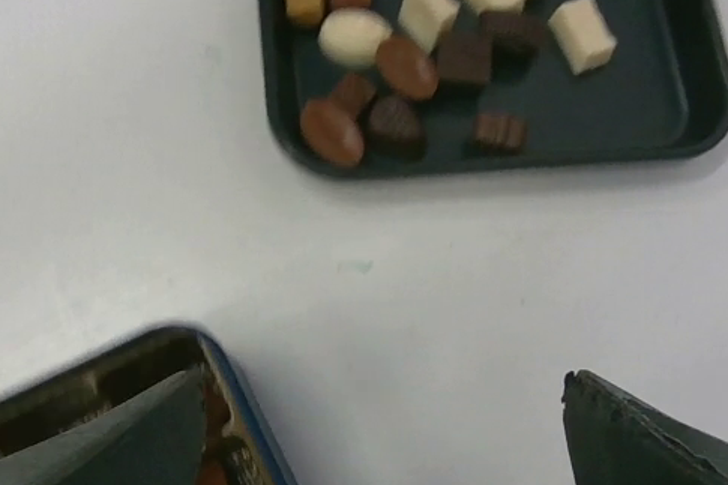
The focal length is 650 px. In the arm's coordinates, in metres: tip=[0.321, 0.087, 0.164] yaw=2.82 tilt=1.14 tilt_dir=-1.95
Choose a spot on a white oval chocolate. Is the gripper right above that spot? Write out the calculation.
White oval chocolate: at (353, 33)
Going straight down, the gripper lands at: (346, 427)
Gap right in the image ≈ -0.001 m
Gap up in the image ≈ 0.196 m
Image right, in the arm's axes = (cos(yaw), sin(yaw)) = (cos(2.82), sin(2.82)) = (-0.949, 0.316)
Image up, in the arm's axes = (-sin(yaw), cos(yaw)) = (-0.316, -0.949)
Move = gap right · image right + gap up · image up = -0.001 · (-0.949, 0.316) + 0.196 · (-0.316, -0.949) = (-0.061, -0.186) m
Goal = tip + move = (0.321, 0.087) + (-0.061, -0.186) = (0.260, -0.099) m
Length of the move = √((-0.061)² + (-0.186)²) = 0.196 m
Lined up (within 0.02 m)? 0.196 ≥ 0.02, so no
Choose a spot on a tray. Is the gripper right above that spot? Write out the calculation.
Tray: at (646, 108)
Going straight down, the gripper lands at: (346, 427)
Gap right in the image ≈ 0.161 m
Gap up in the image ≈ 0.173 m
Image right, in the arm's axes = (cos(yaw), sin(yaw)) = (cos(2.82), sin(2.82)) = (-0.949, 0.316)
Image up, in the arm's axes = (-sin(yaw), cos(yaw)) = (-0.316, -0.949)
Move = gap right · image right + gap up · image up = 0.161 · (-0.949, 0.316) + 0.173 · (-0.316, -0.949) = (-0.207, -0.113) m
Goal = tip + move = (0.321, 0.087) + (-0.207, -0.113) = (0.114, -0.026) m
Length of the move = √((-0.207)² + (-0.113)²) = 0.236 m
Lined up (within 0.02 m)? 0.236 ≥ 0.02, so no
